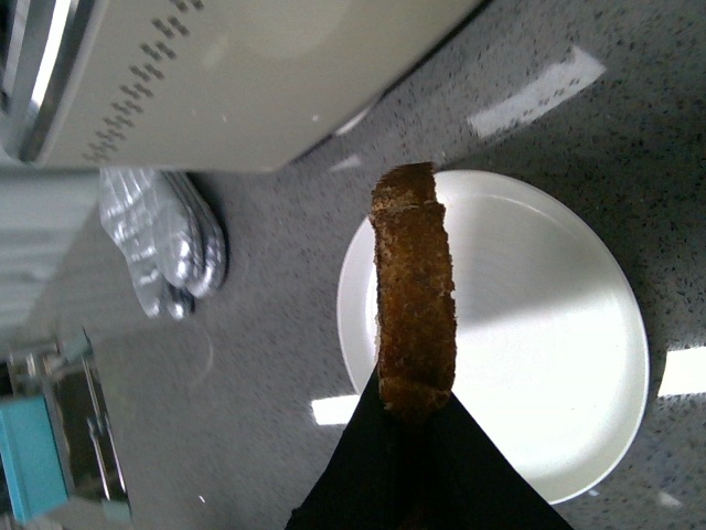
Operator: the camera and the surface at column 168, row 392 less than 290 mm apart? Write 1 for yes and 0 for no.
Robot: 0
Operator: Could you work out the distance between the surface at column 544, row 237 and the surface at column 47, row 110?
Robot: Approximately 232 mm.
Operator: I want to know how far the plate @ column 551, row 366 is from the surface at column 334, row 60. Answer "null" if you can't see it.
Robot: I get 187 mm.
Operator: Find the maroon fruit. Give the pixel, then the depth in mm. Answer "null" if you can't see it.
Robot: null
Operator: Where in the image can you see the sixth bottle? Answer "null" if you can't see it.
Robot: null
